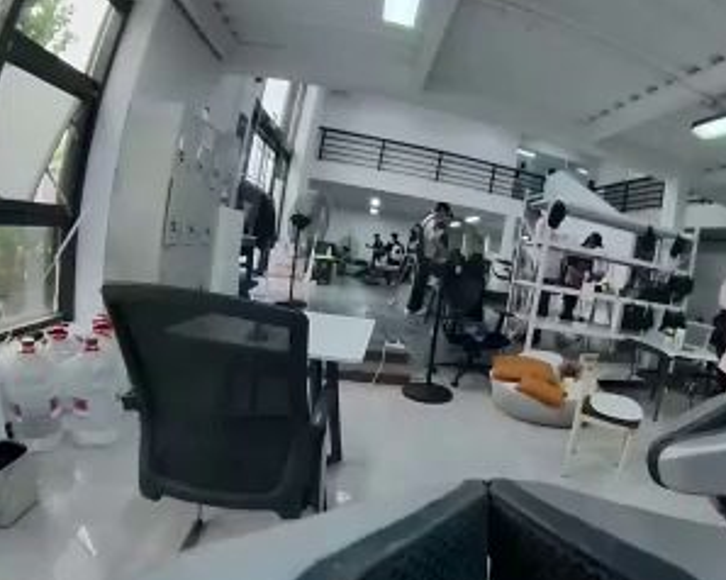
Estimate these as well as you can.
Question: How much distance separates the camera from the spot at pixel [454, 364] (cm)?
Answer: The distance from the camera to the spot at pixel [454, 364] is 346.8cm.

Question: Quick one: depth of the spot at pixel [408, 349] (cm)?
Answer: The estimated depth of the spot at pixel [408, 349] from the camera is 361.3cm.

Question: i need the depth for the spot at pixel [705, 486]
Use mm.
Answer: The camera is separated from the spot at pixel [705, 486] by 104mm.

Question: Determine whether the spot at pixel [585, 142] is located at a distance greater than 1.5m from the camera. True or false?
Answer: True

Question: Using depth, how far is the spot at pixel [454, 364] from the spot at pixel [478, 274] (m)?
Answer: The spot at pixel [478, 274] lies at a distance from the spot at pixel [454, 364] of about 0.931m.

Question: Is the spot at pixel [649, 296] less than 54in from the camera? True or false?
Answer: False

